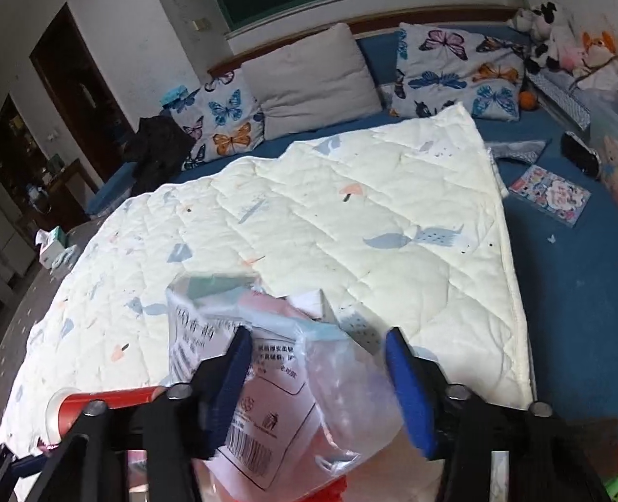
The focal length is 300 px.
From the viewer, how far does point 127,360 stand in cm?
28.8

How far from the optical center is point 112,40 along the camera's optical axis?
1363 millimetres

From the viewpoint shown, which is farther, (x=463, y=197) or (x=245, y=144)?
(x=245, y=144)

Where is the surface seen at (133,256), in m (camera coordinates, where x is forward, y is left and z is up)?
(0.447, 0.296, -0.008)

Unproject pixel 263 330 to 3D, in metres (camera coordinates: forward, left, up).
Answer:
(0.107, 0.017, -0.029)

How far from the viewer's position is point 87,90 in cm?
215.7

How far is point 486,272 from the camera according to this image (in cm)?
21.4

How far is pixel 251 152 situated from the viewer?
4.744ft

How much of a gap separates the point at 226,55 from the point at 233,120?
36.43 inches

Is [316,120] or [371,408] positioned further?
[316,120]

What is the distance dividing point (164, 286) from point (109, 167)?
10.042 feet

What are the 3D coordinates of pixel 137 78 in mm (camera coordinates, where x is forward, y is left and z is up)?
(1611, 1217, 1220)

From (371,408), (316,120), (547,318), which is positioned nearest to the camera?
(371,408)

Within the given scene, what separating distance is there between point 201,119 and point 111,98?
1.08 m

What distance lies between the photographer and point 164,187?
598mm

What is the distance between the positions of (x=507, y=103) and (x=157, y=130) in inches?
74.61

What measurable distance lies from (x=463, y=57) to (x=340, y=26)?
57.3 centimetres

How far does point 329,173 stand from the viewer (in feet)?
1.27

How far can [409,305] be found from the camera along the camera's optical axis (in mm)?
224

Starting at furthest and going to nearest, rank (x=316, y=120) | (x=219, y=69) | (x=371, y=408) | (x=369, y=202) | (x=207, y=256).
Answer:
(x=219, y=69) > (x=316, y=120) > (x=207, y=256) > (x=369, y=202) > (x=371, y=408)

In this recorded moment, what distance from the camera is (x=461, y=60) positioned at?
975 mm

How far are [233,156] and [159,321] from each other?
1.31 m

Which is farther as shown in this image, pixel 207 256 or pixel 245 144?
pixel 245 144
